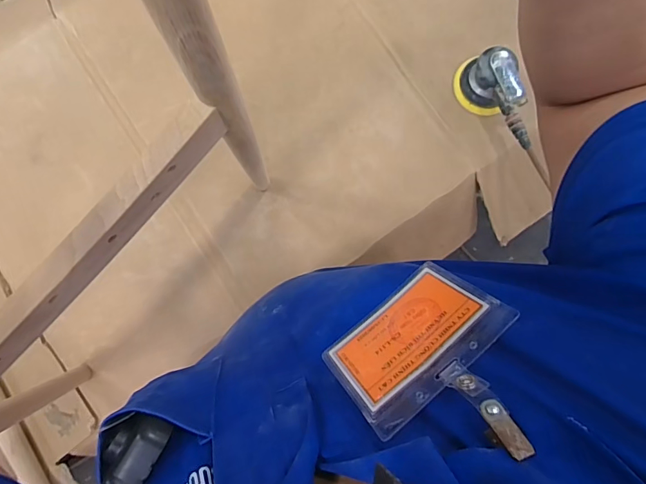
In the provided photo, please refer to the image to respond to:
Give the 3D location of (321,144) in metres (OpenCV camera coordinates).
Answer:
(-0.003, -0.185, 0.800)

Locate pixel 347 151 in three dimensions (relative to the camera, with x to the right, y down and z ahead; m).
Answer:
(0.046, -0.169, 0.795)

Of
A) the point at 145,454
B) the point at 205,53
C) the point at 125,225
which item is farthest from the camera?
the point at 125,225

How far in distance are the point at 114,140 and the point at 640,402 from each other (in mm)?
889

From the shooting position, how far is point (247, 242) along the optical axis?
31.18 inches

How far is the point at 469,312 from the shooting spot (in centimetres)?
25.0

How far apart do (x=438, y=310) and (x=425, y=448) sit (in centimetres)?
9.7

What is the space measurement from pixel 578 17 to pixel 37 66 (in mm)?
969

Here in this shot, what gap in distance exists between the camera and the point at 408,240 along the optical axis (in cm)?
81.8

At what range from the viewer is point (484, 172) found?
2.595ft

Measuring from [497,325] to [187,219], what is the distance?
2.200ft

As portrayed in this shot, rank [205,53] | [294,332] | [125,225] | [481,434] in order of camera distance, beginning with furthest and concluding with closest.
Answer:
[125,225] → [294,332] → [205,53] → [481,434]

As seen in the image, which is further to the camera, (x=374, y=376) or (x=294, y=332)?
(x=294, y=332)

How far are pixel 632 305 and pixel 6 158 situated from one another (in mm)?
1008

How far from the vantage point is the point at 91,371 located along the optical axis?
30.67 inches

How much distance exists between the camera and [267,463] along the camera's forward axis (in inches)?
9.53

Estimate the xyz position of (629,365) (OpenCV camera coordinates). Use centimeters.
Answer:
(14.0, 5.7, 19.2)

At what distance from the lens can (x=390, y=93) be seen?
80.9 centimetres

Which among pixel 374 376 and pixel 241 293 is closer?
pixel 374 376

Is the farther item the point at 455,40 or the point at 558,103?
the point at 455,40

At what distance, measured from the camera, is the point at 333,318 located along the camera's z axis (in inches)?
12.75

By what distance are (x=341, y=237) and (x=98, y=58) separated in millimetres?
600

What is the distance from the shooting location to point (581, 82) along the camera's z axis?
0.885 feet
